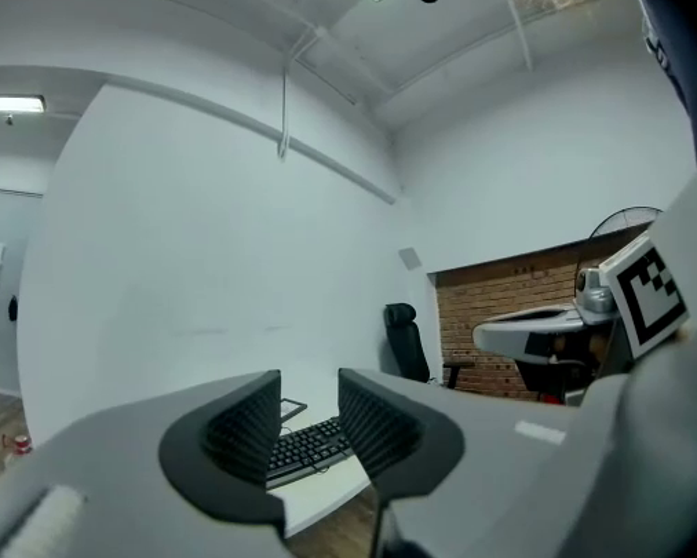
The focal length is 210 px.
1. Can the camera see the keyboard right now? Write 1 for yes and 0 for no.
1
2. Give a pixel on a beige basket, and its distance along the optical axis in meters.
I don't see a beige basket.
